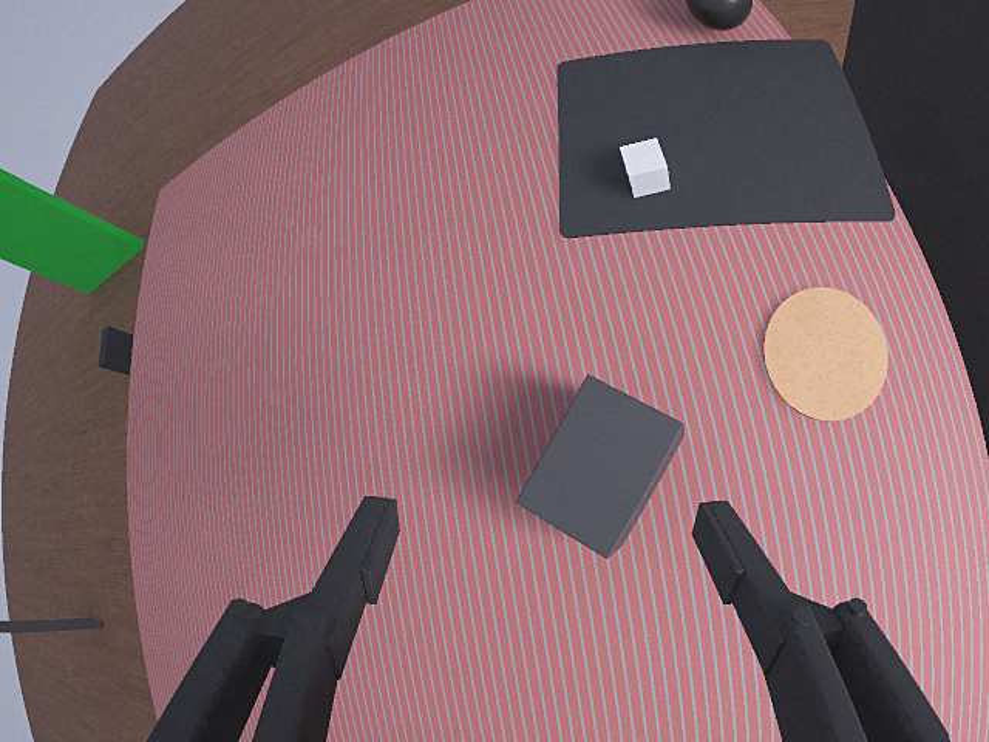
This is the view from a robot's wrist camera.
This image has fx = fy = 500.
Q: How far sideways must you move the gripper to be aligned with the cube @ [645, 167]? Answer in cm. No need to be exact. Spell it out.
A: right by nine centimetres
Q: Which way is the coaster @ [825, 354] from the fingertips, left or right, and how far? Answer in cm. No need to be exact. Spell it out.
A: right by twenty-two centimetres
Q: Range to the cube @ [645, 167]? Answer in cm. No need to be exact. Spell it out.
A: thirty-six centimetres
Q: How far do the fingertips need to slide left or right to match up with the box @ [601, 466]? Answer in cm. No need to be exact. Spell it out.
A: right by four centimetres
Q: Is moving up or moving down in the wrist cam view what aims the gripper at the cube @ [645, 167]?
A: up
